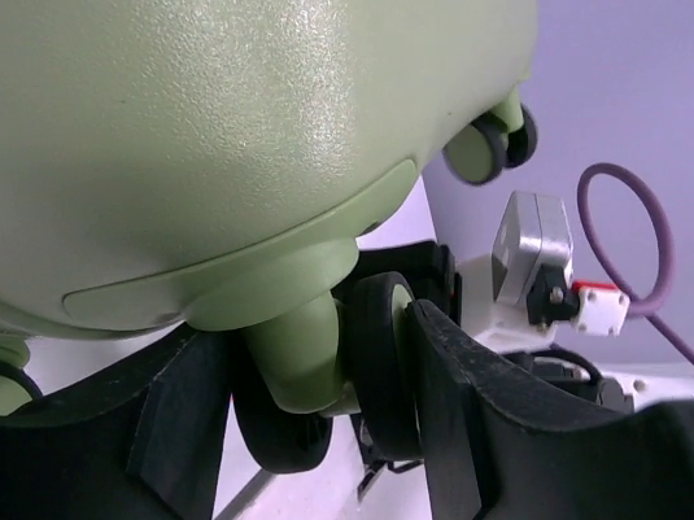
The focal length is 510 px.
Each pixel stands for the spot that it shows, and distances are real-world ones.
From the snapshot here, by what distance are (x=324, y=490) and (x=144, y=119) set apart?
0.449 m

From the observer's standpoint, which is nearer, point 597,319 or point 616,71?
point 597,319

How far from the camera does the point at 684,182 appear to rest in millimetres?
643

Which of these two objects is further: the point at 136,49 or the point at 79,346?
the point at 79,346

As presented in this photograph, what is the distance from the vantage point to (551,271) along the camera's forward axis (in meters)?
0.214

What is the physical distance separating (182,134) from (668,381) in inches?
14.04

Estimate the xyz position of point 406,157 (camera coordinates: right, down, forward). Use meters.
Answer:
(0.013, -0.023, 0.114)

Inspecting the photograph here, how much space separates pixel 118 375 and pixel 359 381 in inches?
2.32

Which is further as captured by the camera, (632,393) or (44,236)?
(632,393)

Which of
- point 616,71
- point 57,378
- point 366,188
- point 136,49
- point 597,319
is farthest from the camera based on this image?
point 616,71

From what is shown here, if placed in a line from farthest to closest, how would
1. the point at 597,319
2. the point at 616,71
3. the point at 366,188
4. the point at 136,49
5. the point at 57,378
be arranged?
the point at 616,71
the point at 57,378
the point at 597,319
the point at 366,188
the point at 136,49

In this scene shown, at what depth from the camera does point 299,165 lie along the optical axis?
94mm

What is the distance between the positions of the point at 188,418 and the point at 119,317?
2.8 cm

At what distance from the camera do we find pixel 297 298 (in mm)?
108

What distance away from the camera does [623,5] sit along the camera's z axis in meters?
0.612

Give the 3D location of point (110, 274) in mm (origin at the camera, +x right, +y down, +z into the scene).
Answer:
(-46, 3, 99)

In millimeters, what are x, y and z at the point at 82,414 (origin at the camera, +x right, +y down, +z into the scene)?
(-35, 20, 67)

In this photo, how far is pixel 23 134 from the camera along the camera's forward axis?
0.082 m

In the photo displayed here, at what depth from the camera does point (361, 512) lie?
20.37 inches

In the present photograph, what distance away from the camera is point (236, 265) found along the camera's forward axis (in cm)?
10.1

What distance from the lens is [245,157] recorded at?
0.089 metres

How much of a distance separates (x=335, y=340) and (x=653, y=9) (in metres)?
0.681

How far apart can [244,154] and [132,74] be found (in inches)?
0.85
